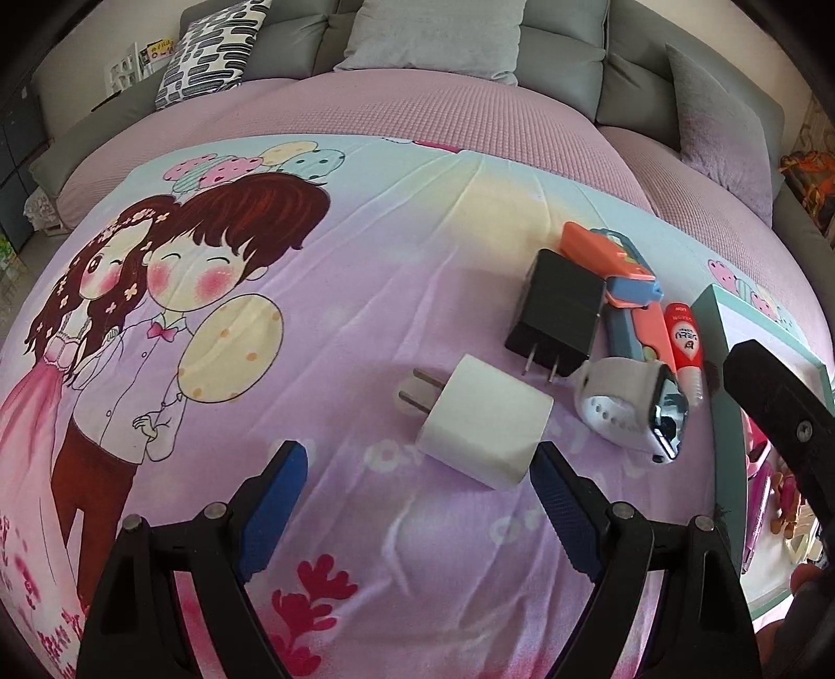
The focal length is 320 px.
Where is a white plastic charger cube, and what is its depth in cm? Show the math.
Location: (485, 425)
Edge pixels: (462, 472), (511, 376)
Size in pixels = √((511 - 462)² + (472 - 376)²) = 108 px
True size ≈ 4.1 cm
Depth = focal length × true size / size in pixels = 320 × 4.1 / 108 = 12.1 cm
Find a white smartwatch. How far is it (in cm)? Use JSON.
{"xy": [630, 401], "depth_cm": 10.0}
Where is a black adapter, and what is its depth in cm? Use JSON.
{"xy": [561, 303], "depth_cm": 13.8}
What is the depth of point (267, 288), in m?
0.16
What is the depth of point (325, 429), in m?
0.13
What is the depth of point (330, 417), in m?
0.13
